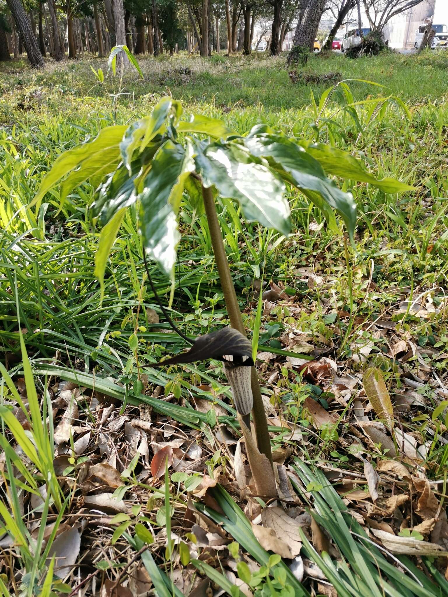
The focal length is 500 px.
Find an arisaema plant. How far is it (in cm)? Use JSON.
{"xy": [206, 180], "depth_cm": 51.3}
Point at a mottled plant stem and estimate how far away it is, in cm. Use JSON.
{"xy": [235, 319], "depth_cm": 69.0}
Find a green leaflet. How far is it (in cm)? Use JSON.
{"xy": [164, 202], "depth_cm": 51.6}
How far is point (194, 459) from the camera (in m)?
0.97
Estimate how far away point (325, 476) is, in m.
0.91
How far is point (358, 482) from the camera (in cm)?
88.9
